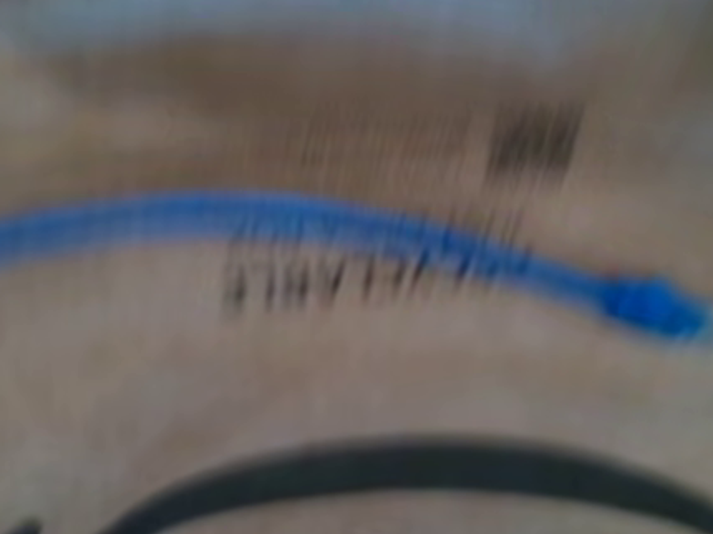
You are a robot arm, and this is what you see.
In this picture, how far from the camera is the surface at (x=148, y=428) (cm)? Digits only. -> 34.4
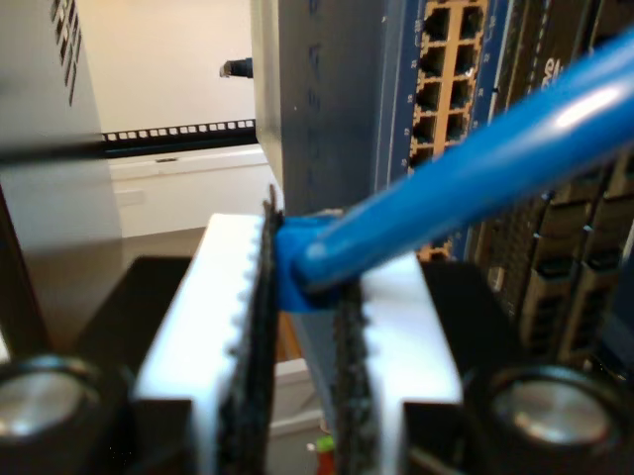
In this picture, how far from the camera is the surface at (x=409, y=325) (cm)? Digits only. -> 7.7
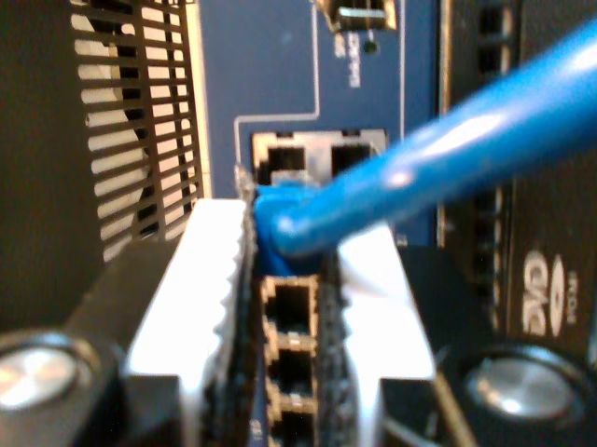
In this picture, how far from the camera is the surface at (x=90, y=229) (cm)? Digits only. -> 35.3
